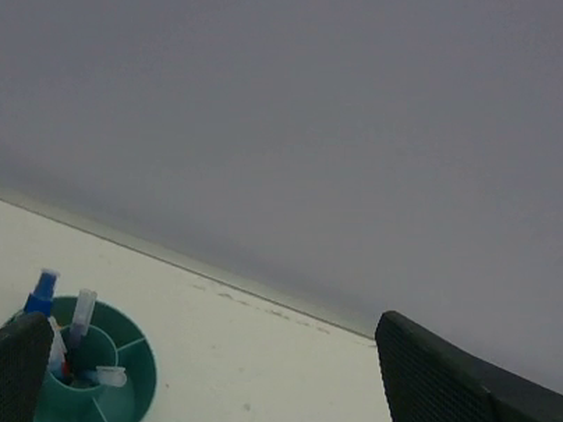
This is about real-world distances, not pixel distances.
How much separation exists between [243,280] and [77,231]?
0.23 m

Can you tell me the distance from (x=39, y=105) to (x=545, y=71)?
519 mm

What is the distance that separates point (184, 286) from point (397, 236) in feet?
0.91

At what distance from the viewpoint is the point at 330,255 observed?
73.0 cm

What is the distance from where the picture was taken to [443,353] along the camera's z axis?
11.5 cm

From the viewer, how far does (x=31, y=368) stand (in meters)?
0.13

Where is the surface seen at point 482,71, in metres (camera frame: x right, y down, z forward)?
(0.190, -0.131, 0.545)

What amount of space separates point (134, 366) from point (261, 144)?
276 millimetres

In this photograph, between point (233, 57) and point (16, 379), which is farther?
point (233, 57)

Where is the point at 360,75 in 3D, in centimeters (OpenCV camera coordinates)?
(7.6, -13.1, 55.3)

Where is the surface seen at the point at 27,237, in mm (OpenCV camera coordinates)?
(-304, 31, 626)

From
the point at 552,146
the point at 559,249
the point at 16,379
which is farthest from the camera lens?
the point at 559,249

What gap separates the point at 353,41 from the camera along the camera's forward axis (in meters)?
0.53

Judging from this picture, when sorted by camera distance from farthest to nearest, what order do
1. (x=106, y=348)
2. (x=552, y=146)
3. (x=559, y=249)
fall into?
1. (x=559, y=249)
2. (x=552, y=146)
3. (x=106, y=348)

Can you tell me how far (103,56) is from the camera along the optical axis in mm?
553

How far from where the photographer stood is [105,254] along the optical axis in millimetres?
662

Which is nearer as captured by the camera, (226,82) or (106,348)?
(106,348)

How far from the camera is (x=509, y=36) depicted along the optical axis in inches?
20.50

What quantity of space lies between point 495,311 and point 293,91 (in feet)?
1.48

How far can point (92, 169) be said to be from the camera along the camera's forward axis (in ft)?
2.15

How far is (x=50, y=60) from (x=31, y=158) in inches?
5.66

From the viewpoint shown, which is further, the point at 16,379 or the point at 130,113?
the point at 130,113

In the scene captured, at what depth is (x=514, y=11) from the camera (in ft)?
1.66
